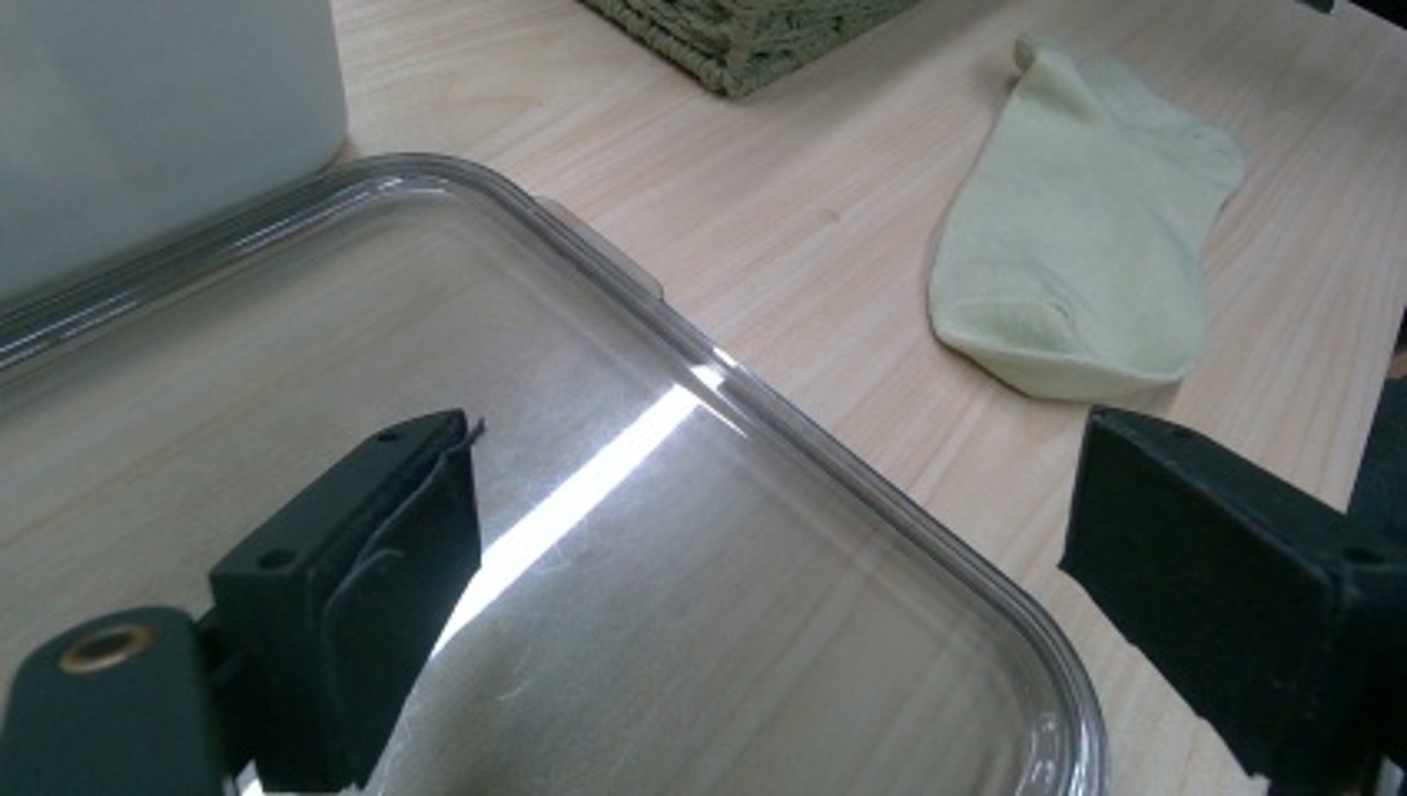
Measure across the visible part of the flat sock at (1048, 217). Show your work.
Physical size ≈ 8.1 cm
Edge pixels: (962, 181), (1203, 284)
Size in the image = √((1203 - 962)² + (284 - 181)²) = 262 px
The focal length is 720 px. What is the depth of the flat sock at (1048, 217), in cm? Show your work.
Distance = focal length · physical size / size in the image = 720 · 8.1 / 262 = 22.3 cm
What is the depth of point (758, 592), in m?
0.138
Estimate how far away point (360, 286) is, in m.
0.159
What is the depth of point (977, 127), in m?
0.246
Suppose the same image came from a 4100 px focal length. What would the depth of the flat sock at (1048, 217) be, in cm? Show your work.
Distance = focal length · physical size / size in the image = 4100 · 8.1 / 262 = 126.8 cm
